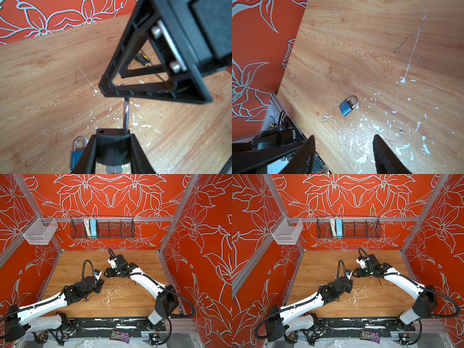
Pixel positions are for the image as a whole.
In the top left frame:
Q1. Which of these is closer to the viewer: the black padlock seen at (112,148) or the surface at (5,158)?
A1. the black padlock seen at (112,148)

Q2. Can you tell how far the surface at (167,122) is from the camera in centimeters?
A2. 31.2 centimetres

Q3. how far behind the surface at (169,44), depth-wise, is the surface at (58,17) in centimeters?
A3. 38.9 centimetres

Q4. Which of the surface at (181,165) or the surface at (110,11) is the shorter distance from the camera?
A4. the surface at (181,165)

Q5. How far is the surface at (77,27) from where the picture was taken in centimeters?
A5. 48.9 centimetres

